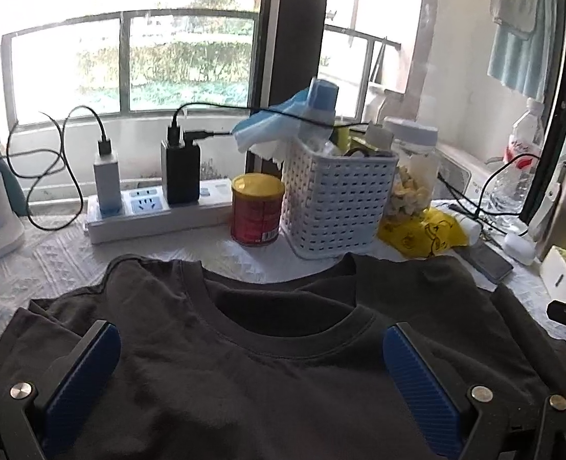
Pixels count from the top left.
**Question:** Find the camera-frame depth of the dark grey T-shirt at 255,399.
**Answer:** Around 7.3 inches

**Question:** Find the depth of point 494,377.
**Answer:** Around 7.7 inches

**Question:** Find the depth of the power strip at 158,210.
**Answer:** Around 12.7 inches

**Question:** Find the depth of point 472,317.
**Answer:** Around 9.6 inches

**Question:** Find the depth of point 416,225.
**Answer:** Around 13.4 inches

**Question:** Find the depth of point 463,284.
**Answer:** Around 10.8 inches

